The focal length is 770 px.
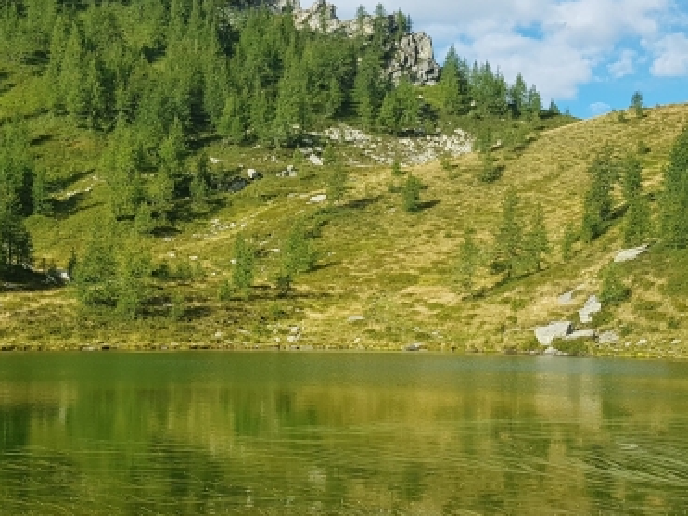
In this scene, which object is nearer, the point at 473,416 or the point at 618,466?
the point at 618,466

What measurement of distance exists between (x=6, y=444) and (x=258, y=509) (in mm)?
14023

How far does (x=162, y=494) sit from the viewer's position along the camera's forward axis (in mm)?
21129

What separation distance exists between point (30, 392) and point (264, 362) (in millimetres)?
29544

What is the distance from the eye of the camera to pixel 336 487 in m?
22.4

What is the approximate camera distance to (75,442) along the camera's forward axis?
96.4ft

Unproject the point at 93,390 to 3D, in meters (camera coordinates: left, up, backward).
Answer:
(15.84, -8.41, -48.14)

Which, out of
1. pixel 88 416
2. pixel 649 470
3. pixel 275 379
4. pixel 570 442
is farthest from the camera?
pixel 275 379

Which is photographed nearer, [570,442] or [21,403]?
[570,442]

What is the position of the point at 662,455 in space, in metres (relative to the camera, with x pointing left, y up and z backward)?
(-11.51, -7.16, -27.91)

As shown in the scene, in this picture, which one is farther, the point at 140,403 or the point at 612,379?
the point at 612,379

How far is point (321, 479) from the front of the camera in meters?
23.4

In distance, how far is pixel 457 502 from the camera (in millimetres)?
20720

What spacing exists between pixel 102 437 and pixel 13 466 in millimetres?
6264

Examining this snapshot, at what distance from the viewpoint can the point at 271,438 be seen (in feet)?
102

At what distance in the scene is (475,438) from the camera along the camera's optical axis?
31339mm

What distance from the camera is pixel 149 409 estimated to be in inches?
1559

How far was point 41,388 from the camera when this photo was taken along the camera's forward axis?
48350 mm

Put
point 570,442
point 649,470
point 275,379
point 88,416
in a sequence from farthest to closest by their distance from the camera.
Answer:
point 275,379 → point 88,416 → point 570,442 → point 649,470

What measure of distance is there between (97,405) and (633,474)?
91.1ft

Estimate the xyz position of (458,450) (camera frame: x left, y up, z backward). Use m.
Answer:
(-4.29, -7.20, -28.74)

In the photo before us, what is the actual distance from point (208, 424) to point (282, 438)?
5.28 m

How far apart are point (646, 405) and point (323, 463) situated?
24152 millimetres
